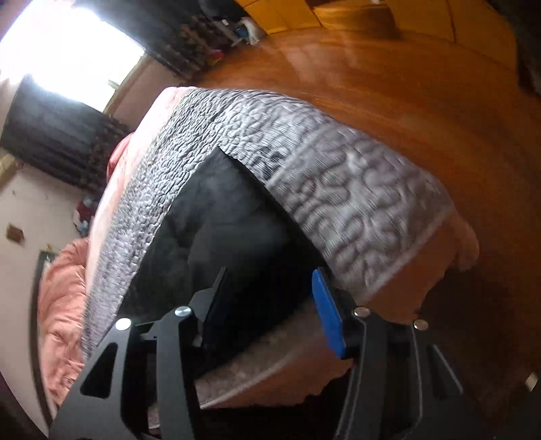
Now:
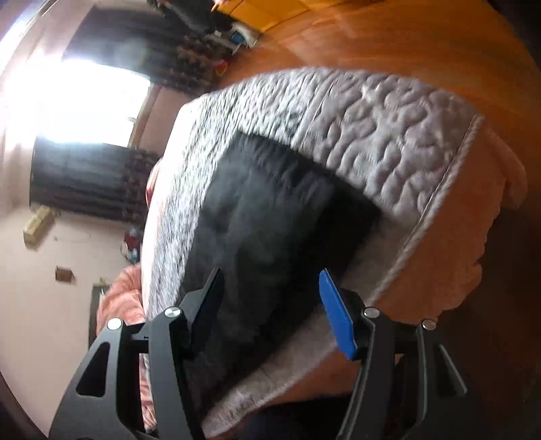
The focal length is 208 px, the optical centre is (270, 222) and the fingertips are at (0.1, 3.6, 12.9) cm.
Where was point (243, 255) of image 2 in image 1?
[201, 276]
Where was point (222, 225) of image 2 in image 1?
[184, 241]
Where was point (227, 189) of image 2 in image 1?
[195, 206]
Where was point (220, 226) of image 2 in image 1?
[182, 241]
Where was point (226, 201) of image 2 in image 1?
[192, 219]
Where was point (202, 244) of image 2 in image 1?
[161, 250]
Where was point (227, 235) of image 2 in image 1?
[187, 252]
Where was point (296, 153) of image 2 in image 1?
[270, 195]
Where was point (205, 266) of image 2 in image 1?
[162, 272]
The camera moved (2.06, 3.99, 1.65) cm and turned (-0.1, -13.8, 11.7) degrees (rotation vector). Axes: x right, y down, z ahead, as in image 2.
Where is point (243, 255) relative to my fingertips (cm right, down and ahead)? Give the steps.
Match in image 1: (201, 276)
Lens distortion: too large to triangulate
Depth by eye ≈ 21.5 cm
Right of the camera = (x - centre x) · depth / focal length = (243 - 270) · 21.5 / 208 = -2.8 cm
Down from the camera = (y - centre y) · depth / focal length = (255 - 222) · 21.5 / 208 = 3.4 cm
From the fingertips = (right, down, depth) - fingertips = (-2.8, 3.4, 21.5) - (0.1, 3.6, 12.9) = (-2.9, -0.2, 8.6) cm
If I closed now, would that point be between the fingertips? no
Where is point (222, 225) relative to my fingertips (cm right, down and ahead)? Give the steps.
Match in image 1: (184, 241)
Lens distortion: too large to triangulate
Depth by eye ≈ 25.2 cm
Right of the camera = (x - centre x) · depth / focal length = (222 - 270) · 25.2 / 208 = -5.8 cm
Down from the camera = (y - centre y) · depth / focal length = (225 - 222) · 25.2 / 208 = 0.4 cm
From the fingertips = (right, down, depth) - fingertips = (-5.8, 0.4, 25.2) - (0.1, 3.6, 12.9) = (-5.9, -3.2, 12.3) cm
If I closed now, would that point be between the fingertips? no
